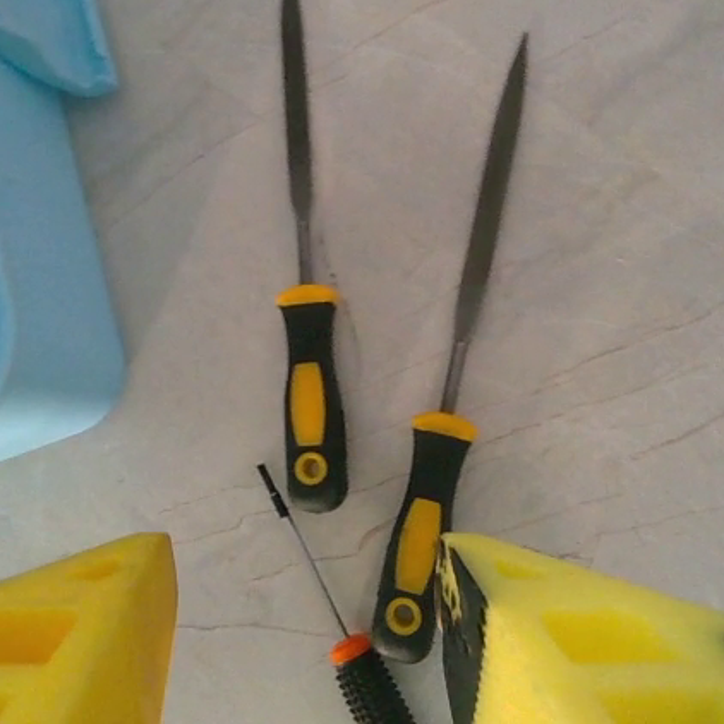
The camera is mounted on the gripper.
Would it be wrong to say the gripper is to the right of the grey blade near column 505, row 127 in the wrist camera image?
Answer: Yes
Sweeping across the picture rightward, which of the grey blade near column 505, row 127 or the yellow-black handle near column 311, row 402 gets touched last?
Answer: The grey blade
